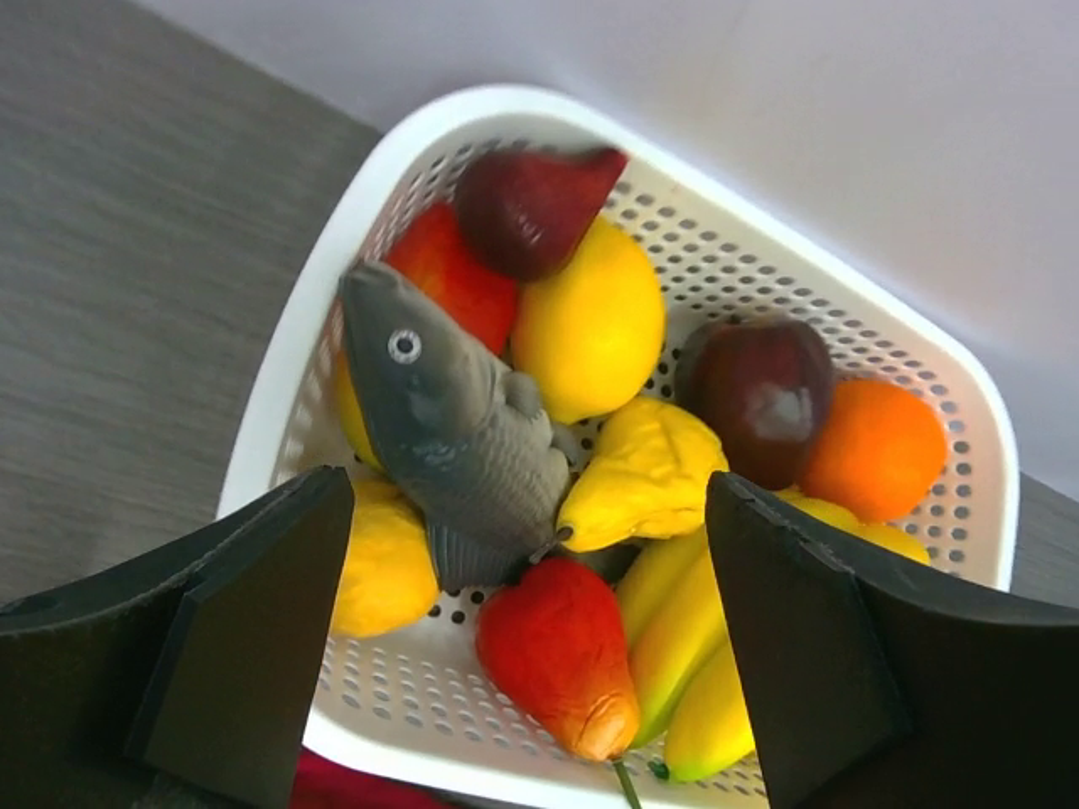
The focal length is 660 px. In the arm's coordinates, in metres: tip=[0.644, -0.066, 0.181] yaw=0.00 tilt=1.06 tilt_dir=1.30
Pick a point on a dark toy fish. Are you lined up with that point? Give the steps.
Dark toy fish: at (462, 437)
Where the gripper would land if lowered straight down: (430, 489)
Error right in the image ≈ 0.008 m
Error up in the image ≈ 0.017 m
Image right, in the arm's axes = (cos(yaw), sin(yaw)) = (cos(0.00), sin(0.00)) = (1.000, 0.000)
Image up, in the arm's axes = (-sin(yaw), cos(yaw)) = (0.000, 1.000)
Move = error right · image right + error up · image up = 0.008 · (1.000, 0.000) + 0.017 · (0.000, 1.000) = (0.008, 0.017) m
Goal = tip + move = (0.644, -0.066) + (0.008, 0.017) = (0.652, -0.049) m
Distance to move = √(0.008² + 0.017²) = 0.019 m
Lined up (within 0.02 m)? 0.019 < 0.02, so yes
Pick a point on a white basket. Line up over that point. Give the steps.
White basket: at (407, 708)
Where the gripper would land if lowered straight down: (430, 489)
Error right in the image ≈ -0.001 m
Error up in the image ≈ -0.076 m
Image right, in the arm's axes = (cos(yaw), sin(yaw)) = (cos(0.00), sin(0.00)) = (1.000, 0.000)
Image up, in the arm's axes = (-sin(yaw), cos(yaw)) = (0.000, 1.000)
Move = error right · image right + error up · image up = -0.001 · (1.000, 0.000) + (-0.076) · (0.000, 1.000) = (-0.001, -0.076) m
Goal = tip + move = (0.644, -0.066) + (-0.001, -0.076) = (0.643, -0.142) m
Distance to move = √((-0.001)² + (-0.076)²) = 0.076 m
Lined up before the move (within 0.02 m)? 0.076 ≥ 0.02, so no
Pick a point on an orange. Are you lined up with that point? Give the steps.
Orange: at (879, 455)
Where the gripper would land if lowered straight down: (430, 489)
Error right in the image ≈ 0.224 m
Error up in the image ≈ 0.015 m
Image right, in the arm's axes = (cos(yaw), sin(yaw)) = (cos(0.00), sin(0.00)) = (1.000, 0.000)
Image up, in the arm's axes = (-sin(yaw), cos(yaw)) = (0.000, 1.000)
Move = error right · image right + error up · image up = 0.224 · (1.000, 0.000) + 0.015 · (0.000, 1.000) = (0.224, 0.015) m
Goal = tip + move = (0.644, -0.066) + (0.224, 0.015) = (0.868, -0.051) m
Distance to move = √(0.224² + 0.015²) = 0.225 m
Lined up (within 0.02 m)? 0.225 ≥ 0.02, so no
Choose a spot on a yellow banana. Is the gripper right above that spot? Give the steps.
Yellow banana: at (683, 631)
Where the gripper would land if lowered straight down: (430, 489)
Error right in the image ≈ 0.108 m
Error up in the image ≈ -0.057 m
Image right, in the arm's axes = (cos(yaw), sin(yaw)) = (cos(0.00), sin(0.00)) = (1.000, 0.000)
Image up, in the arm's axes = (-sin(yaw), cos(yaw)) = (0.000, 1.000)
Move = error right · image right + error up · image up = 0.108 · (1.000, 0.000) + (-0.057) · (0.000, 1.000) = (0.108, -0.057) m
Goal = tip + move = (0.644, -0.066) + (0.108, -0.057) = (0.752, -0.123) m
Distance to move = √(0.108² + (-0.057)²) = 0.122 m
Lined up (within 0.02 m)? 0.122 ≥ 0.02, so no
